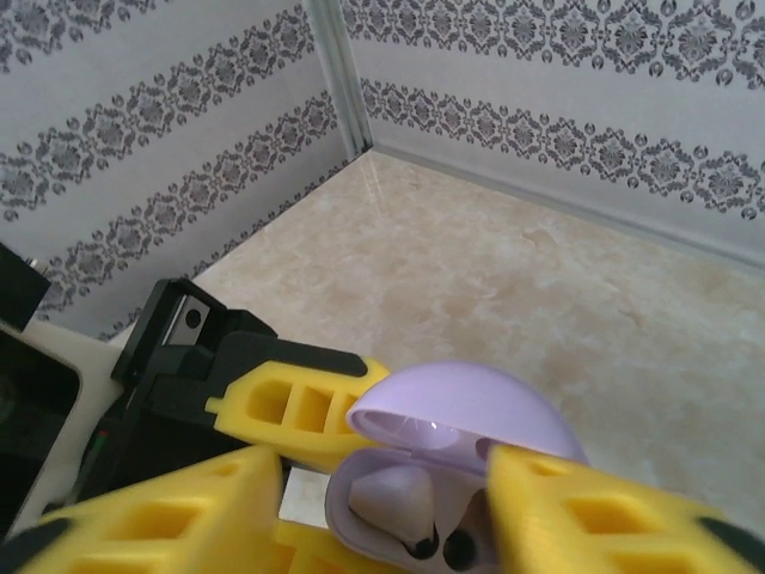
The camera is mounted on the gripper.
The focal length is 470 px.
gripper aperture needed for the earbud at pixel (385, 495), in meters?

0.016 meters

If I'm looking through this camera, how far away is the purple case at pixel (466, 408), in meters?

0.085 meters

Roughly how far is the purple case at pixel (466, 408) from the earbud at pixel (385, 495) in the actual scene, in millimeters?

24 millimeters

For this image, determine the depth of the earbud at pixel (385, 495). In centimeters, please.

9.0 centimeters

